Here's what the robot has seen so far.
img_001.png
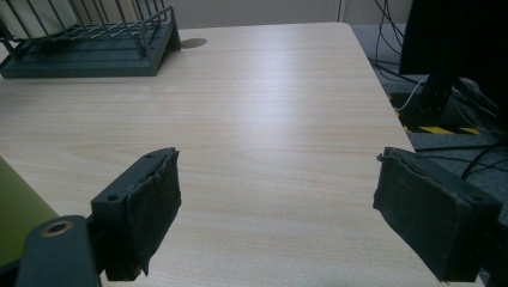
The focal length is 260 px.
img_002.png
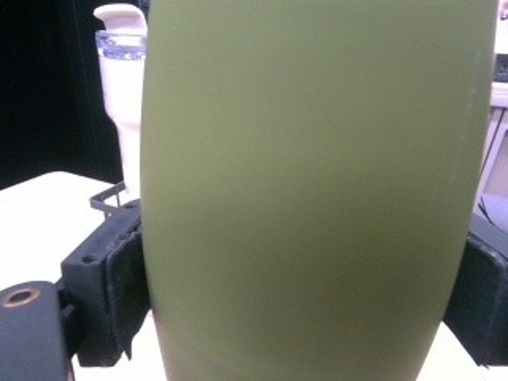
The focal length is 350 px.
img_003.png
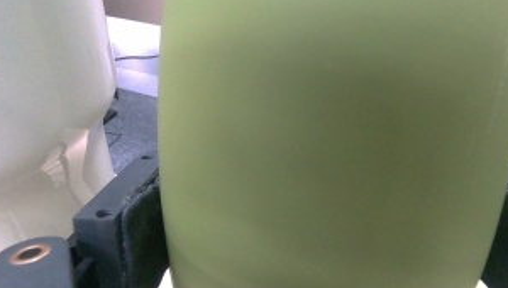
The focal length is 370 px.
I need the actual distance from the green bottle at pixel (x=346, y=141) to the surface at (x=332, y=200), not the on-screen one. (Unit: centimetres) Roughly 1.0 cm.
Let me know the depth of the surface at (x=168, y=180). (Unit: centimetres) The camera is 6.9 cm from the surface at (x=168, y=180).
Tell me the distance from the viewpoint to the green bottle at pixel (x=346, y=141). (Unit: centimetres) The green bottle at pixel (x=346, y=141) sits about 5.1 cm away.
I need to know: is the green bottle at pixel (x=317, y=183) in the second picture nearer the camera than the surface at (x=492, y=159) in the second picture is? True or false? True
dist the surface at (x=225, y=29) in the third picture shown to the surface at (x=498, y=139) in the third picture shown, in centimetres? Straight line: 4.3 cm.
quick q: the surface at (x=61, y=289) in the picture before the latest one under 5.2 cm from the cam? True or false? False
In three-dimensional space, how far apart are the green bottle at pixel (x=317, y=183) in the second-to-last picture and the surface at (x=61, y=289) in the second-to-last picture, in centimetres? Around 5.5 cm, point to point.
